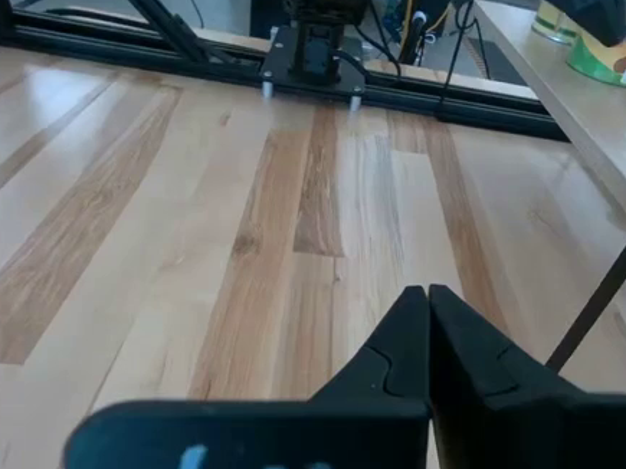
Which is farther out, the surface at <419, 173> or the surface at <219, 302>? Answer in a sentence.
Comparing how far the surface at <419, 173> and the surface at <219, 302> are from the camera, the farther is the surface at <419, 173>.
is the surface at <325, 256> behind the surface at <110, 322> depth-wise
Yes
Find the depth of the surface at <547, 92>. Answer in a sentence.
The camera sees the surface at <547, 92> at a depth of 29.9 centimeters.
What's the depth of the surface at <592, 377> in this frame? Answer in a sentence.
Relative to the camera, the surface at <592, 377> sits at a depth of 29.5 centimeters.
